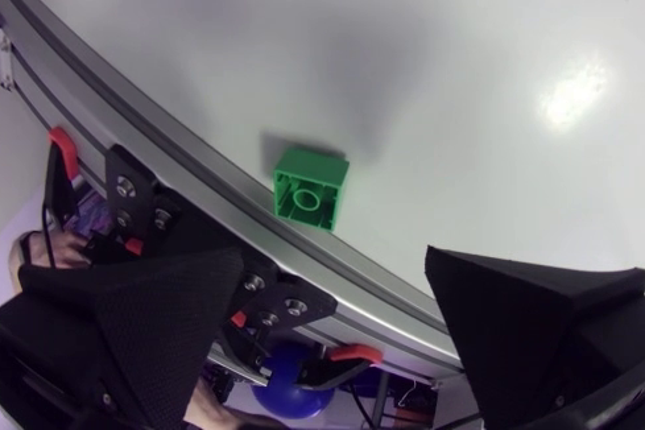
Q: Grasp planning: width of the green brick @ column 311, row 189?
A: 3.3 centimeters
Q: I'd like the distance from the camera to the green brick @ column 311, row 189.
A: 13.9 centimeters
